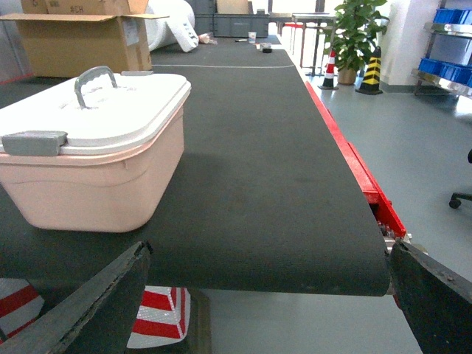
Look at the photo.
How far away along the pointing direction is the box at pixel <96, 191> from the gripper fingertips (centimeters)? ~23.6cm
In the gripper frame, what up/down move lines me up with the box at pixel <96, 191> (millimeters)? 124mm down
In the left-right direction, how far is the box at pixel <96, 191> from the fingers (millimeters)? 195mm left
